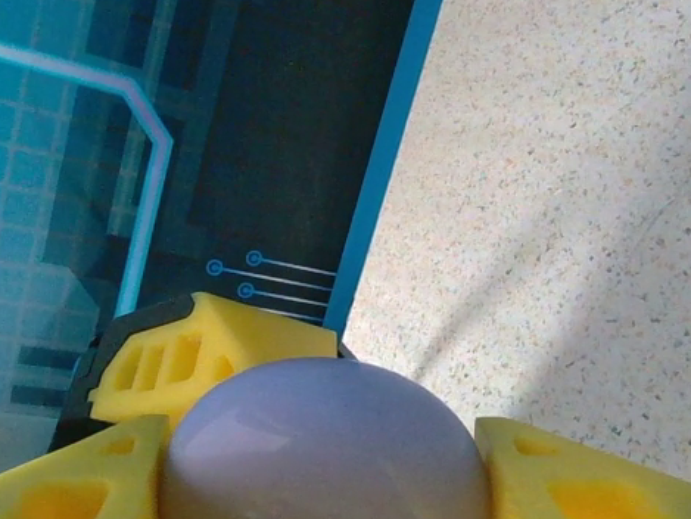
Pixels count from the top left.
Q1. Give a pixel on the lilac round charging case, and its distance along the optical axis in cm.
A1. (332,446), 7cm

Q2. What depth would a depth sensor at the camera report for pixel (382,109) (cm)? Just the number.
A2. 63

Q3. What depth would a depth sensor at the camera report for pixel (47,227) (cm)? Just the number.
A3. 54

